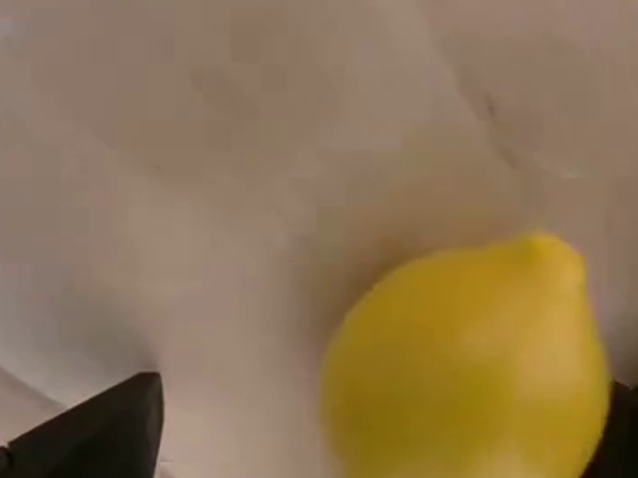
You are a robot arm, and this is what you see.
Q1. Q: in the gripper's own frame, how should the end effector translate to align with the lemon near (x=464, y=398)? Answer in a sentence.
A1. Translate 0.012 metres to the right and 0.012 metres up.

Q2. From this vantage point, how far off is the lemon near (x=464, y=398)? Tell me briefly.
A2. 0.085 metres from the camera.

